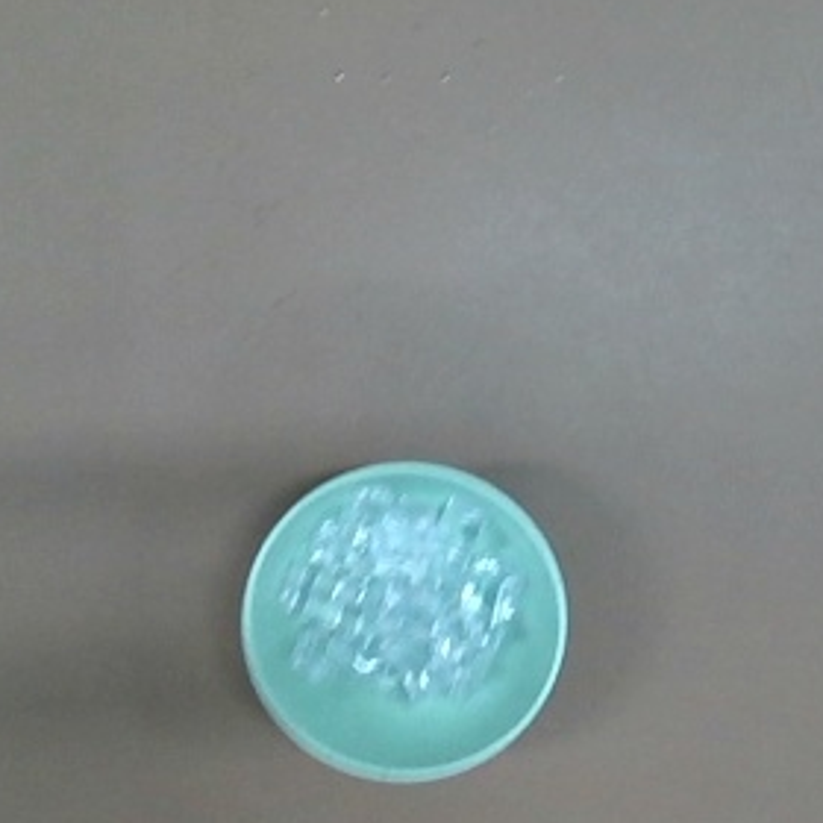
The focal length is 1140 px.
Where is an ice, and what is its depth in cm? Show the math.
Location: (401, 595)
Edge pixels: (296, 569), (517, 619)
Size in pixels = sqrt((517 - 296)**2 + (619 - 569)**2) = 227 px
Real size ~ 9.9 cm
Depth = focal length * real size / size in pixels = 1140 * 9.9 / 227 = 49.7 cm
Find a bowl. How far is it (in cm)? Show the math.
Location: (295, 683)
Edge pixels: (291, 507), (518, 734)
Size in pixels = sqrt((518 - 291)**2 + (734 - 507)**2) = 321 px
Real size ~ 13.5 cm
Depth = focal length * real size / size in pixels = 1140 * 13.5 / 321 = 47.9 cm
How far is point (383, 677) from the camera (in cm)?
50.3
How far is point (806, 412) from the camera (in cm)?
52.1
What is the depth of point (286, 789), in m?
0.537
